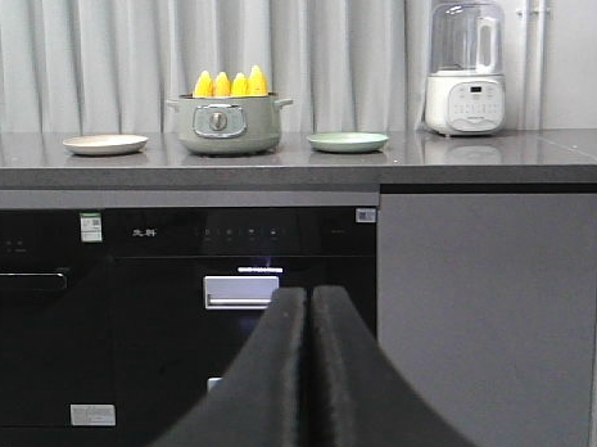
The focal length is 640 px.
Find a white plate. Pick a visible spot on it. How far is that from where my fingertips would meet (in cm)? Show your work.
Where the fingertips would meet: pixel (314, 333), depth ≈ 12.0 cm
White plate: pixel (86, 144), depth ≈ 154.7 cm
Ahead = object depth - fingertip depth = 154.7 - 12.0 = 142.7 cm
Right of the fingertips ≈ -54.8 cm
Down from the fingertips ≈ -10.2 cm
Straight-line distance = √(ahead² + right² + down²) = √(142.7² + (-54.8)² + (-10.2)²) = 153.2 cm
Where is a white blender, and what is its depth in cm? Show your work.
Pixel: (466, 80)
Edge pixels: (464, 1), (464, 134)
Apparent size = 134 - 1 = 133 px
Real size ≈ 35.9 cm
Distance from the camera = focal length · real size / apparent size = 640 · 35.9 / 133 = 172.8 cm
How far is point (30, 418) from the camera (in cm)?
146.2
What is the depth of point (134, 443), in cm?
147.4
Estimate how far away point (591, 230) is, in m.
1.343
